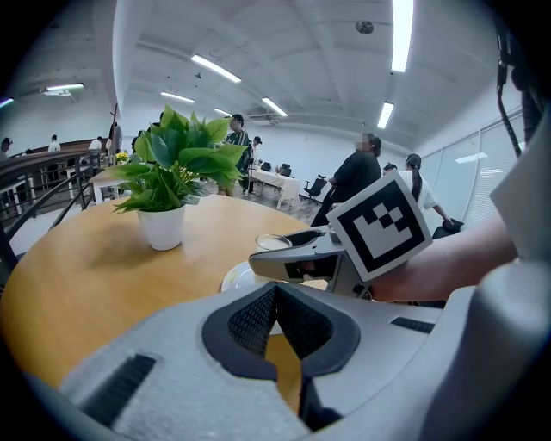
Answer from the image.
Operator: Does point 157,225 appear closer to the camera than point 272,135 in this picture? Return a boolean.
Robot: true
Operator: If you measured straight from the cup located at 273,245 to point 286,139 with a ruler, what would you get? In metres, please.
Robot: approx. 5.69 m
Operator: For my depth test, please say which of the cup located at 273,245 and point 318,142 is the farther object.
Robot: point 318,142
